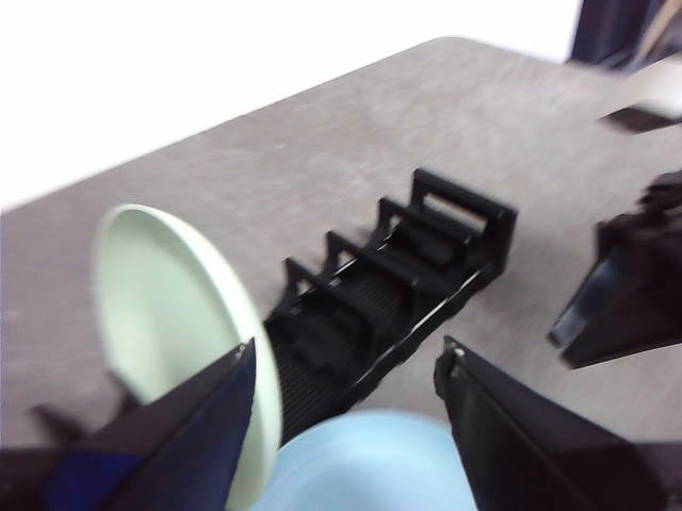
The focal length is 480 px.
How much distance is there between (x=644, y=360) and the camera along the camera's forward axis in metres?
0.41

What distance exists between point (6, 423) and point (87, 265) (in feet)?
0.63

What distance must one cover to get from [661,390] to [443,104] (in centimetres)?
54.3

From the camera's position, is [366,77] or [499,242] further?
[366,77]

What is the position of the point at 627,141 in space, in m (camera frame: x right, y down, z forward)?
(0.391, -0.162, 0.685)

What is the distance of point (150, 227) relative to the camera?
30.7 cm

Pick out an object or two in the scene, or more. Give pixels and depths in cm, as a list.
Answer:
- light blue plate (367, 467): 36.4 cm
- pale green plate (161, 310): 35.2 cm
- long black plate rack (426, 256): 47.8 cm

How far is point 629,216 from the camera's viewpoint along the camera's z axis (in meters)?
0.29

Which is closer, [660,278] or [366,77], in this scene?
[660,278]

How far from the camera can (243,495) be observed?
27.7 cm

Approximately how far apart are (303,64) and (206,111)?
185mm

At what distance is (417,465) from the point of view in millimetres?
362

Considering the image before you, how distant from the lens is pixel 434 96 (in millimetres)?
814

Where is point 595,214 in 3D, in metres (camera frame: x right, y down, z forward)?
(0.285, -0.048, 0.564)

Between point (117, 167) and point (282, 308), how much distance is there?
0.41 meters

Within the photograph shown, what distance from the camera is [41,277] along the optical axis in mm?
536

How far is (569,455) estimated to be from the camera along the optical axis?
0.07 meters

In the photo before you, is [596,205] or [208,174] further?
[208,174]
